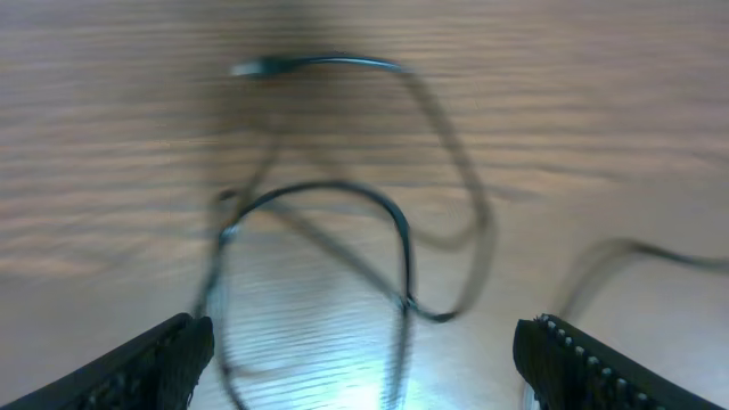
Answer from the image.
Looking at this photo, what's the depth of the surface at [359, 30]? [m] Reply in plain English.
The distance between the lens and the surface at [359, 30] is 0.243m.
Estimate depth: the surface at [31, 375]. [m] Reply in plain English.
Relative to the camera, the surface at [31, 375] sits at a depth of 0.199m.
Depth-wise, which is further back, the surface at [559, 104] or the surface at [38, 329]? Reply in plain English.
Between the surface at [559, 104] and the surface at [38, 329], the greater distance from the camera belongs to the surface at [559, 104].
